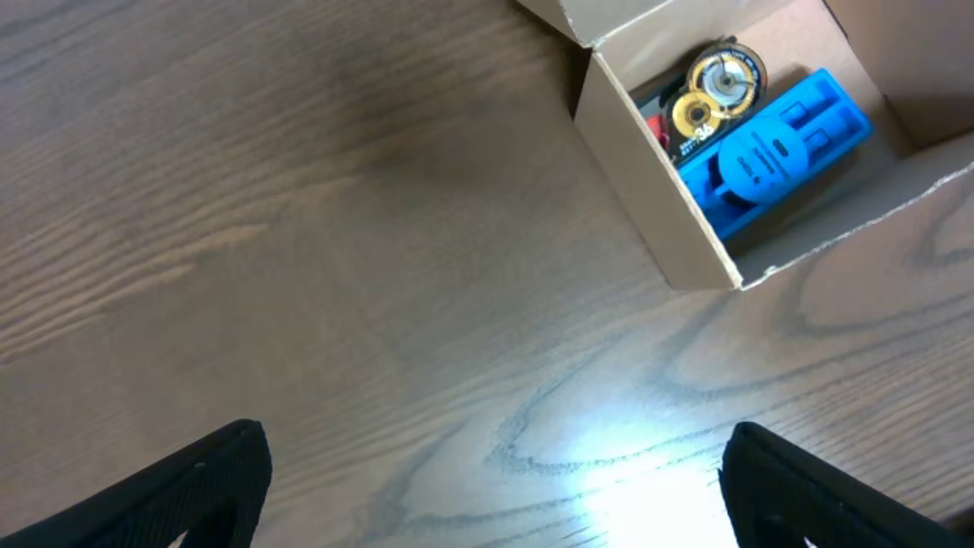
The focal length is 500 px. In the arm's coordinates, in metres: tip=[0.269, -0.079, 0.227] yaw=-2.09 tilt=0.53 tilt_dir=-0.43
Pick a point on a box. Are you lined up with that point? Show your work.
Box: at (894, 44)
Going straight down, the gripper lands at: (506, 352)
Error right in the picture ≈ 0.235 m
Error up in the picture ≈ 0.192 m
Picture right, in the arm's axes = (cos(yaw), sin(yaw)) = (cos(-2.09), sin(-2.09)) = (-0.496, -0.868)
Picture up, in the arm's axes = (-sin(yaw), cos(yaw)) = (0.868, -0.496)
Move = error right × picture right + error up × picture up = 0.235 × (-0.496, -0.868) + 0.192 × (0.868, -0.496) = (0.050, -0.299) m
Goal = tip + move = (0.269, -0.079) + (0.050, -0.299) = (0.319, -0.378) m
Distance to move = √(0.050² + (-0.299)²) = 0.303 m
Lined up (within 0.02 m)? 0.303 ≥ 0.02, so no
